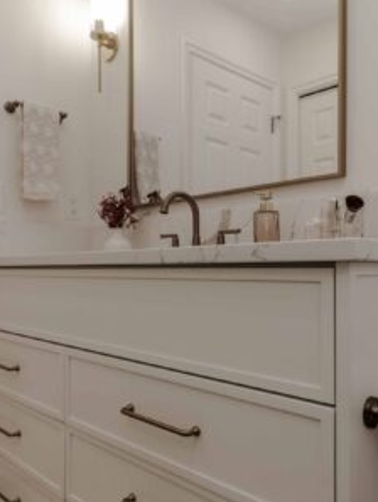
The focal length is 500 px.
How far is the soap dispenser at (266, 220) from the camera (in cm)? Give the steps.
Endpoints: (266, 191), (266, 242)
Physical size ≈ 14.2 cm
Size in the image = 242 - 191 = 51 px
Depth = focal length × physical size / size in the image = 500 × 14.2 / 51 = 139.2 cm
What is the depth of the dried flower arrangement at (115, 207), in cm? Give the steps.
Endpoints: (100, 219), (134, 202)
Physical size ≈ 14.4 cm
Size in the image = √((134 - 100)² + (219 - 202)²) = 38 px
Depth = focal length × physical size / size in the image = 500 × 14.4 / 38 = 189.5 cm
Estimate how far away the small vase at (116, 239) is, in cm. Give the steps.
Endpoints: (104, 244), (131, 244)
Physical size ≈ 10.5 cm
Size in the image = 131 - 104 = 27 px
Depth = focal length × physical size / size in the image = 500 × 10.5 / 27 = 194.4 cm
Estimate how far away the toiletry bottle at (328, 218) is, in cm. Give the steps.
Endpoints: (330, 199), (330, 238)
Physical size ≈ 10.0 cm
Size in the image = 238 - 199 = 39 px
Depth = focal length × physical size / size in the image = 500 × 10.0 / 39 = 128.2 cm
